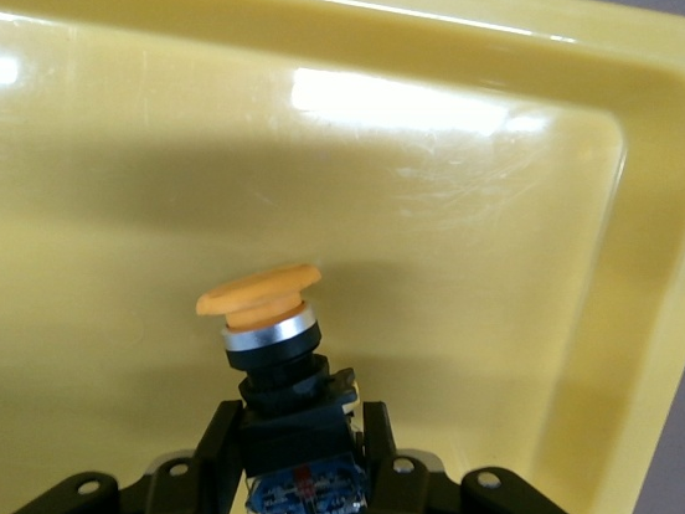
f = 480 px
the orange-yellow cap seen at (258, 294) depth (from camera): 137mm.
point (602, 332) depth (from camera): 174mm.
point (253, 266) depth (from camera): 176mm.
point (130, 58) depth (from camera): 159mm.
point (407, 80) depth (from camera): 161mm.
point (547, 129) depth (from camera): 165mm.
